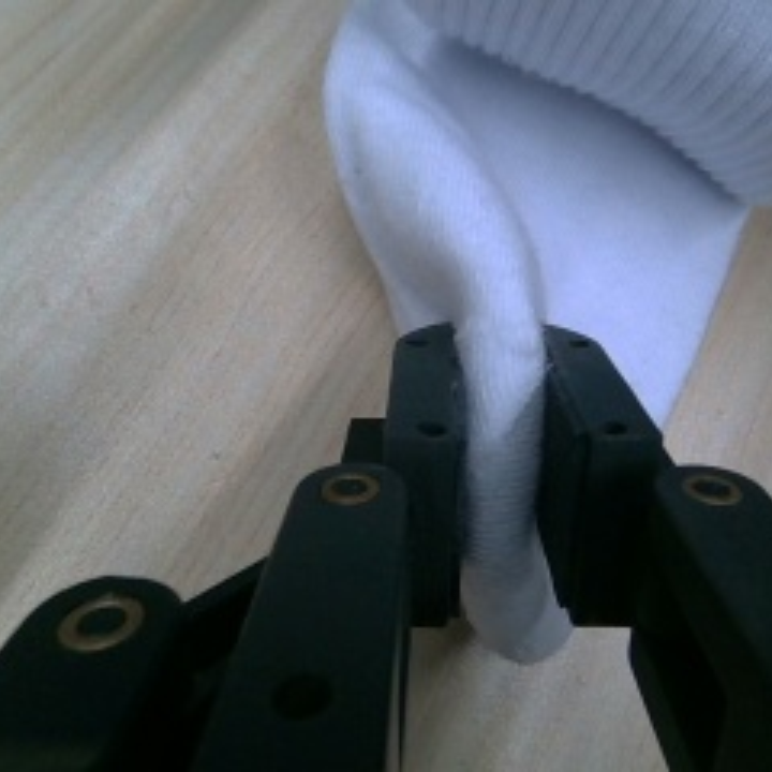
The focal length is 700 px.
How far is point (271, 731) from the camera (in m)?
0.04
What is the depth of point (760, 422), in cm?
13.0
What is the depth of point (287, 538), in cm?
5.3
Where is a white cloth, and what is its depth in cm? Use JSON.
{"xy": [545, 210], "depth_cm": 11.0}
